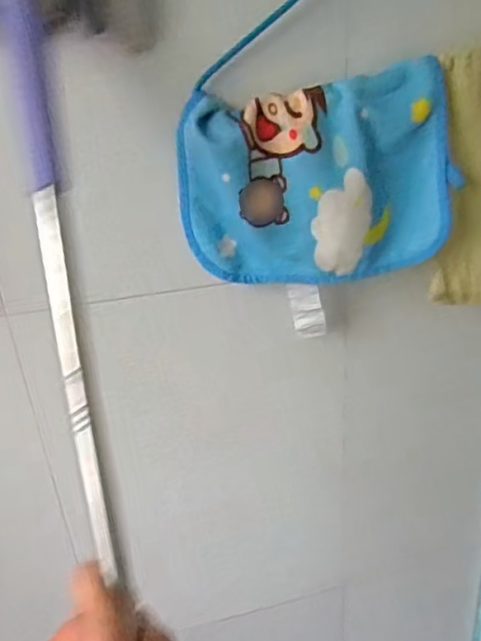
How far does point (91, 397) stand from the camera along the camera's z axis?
0.40m

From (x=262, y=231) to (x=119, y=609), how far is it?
0.31 meters

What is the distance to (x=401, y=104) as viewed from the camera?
494 mm

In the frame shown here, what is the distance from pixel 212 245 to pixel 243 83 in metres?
0.13

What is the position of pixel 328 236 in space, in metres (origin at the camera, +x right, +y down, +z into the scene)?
(0.075, -0.071, 0.531)

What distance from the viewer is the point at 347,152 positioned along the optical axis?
1.659ft

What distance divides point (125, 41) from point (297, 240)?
19.6 centimetres

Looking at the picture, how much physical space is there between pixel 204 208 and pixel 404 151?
173mm

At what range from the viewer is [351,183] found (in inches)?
20.14

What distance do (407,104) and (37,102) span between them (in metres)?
0.27

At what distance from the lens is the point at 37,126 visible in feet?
1.33

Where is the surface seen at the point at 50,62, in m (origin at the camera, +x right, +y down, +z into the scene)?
(-0.121, -0.167, 0.432)

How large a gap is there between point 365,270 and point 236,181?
5.46 inches

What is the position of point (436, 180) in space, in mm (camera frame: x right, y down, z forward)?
(164, -117, 522)

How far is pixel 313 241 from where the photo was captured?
0.54 m

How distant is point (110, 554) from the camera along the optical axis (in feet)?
1.24

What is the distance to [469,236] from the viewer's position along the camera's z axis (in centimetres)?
57.5

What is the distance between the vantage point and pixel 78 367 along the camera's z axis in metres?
0.39
